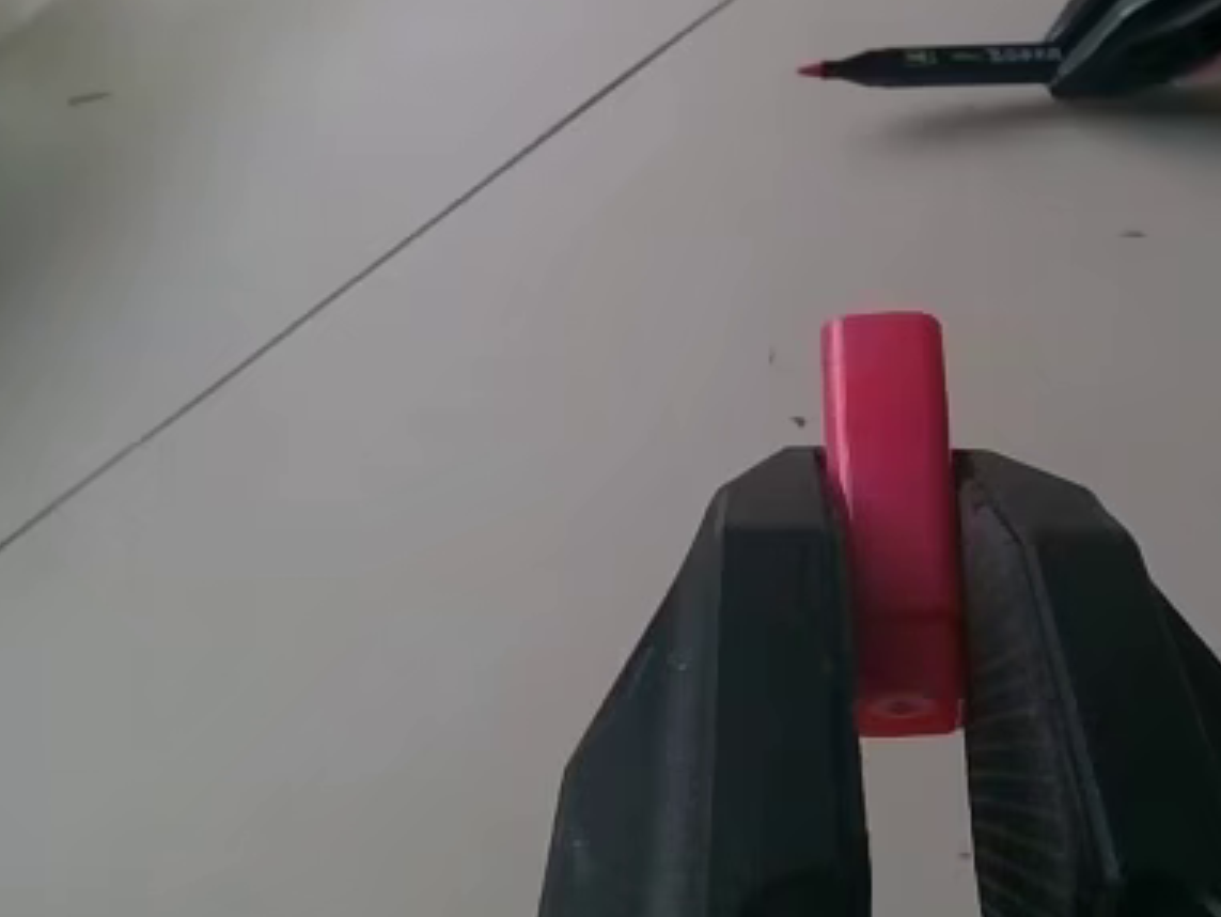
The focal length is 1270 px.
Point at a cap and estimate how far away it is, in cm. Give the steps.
Position in the image: (892, 521)
Endpoints: (878, 316), (909, 735)
Size in the image = √((909 − 878)² + (735 − 316)²) = 420 px
Physical size ≈ 3.1 cm
Distance = focal length × physical size ÷ size in the image = 1270 × 3.1 ÷ 420 = 9.4 cm
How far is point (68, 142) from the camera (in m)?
0.321
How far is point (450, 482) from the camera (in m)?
0.243
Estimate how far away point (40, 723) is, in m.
0.211
